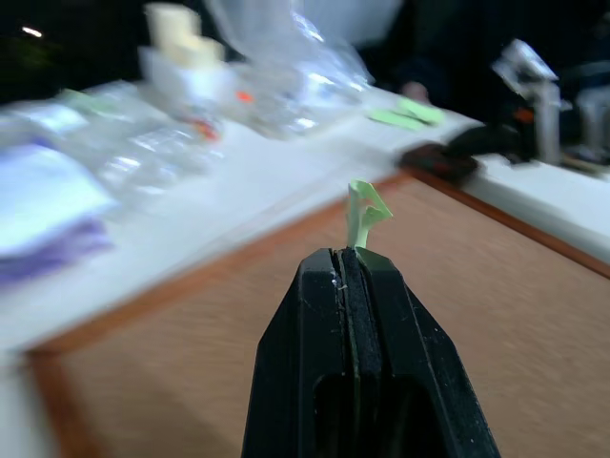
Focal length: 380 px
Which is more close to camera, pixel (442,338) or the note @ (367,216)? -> pixel (442,338)
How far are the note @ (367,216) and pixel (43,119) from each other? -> around 19.1 inches
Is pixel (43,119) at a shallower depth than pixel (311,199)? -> no
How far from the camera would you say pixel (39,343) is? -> around 8.9 inches
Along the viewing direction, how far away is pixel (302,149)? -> around 19.0 inches
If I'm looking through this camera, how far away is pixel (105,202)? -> around 10.6 inches
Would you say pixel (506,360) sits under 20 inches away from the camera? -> yes
